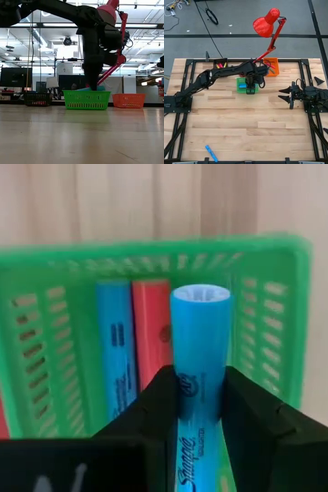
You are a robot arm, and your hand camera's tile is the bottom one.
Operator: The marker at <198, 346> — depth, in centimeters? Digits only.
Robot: 8.6
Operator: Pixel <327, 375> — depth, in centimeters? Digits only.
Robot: 16.9
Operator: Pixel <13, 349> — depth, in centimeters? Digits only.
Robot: 11.3
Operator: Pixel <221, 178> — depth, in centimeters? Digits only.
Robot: 14.5
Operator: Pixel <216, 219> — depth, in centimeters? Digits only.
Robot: 15.0
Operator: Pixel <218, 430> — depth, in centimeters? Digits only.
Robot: 9.8
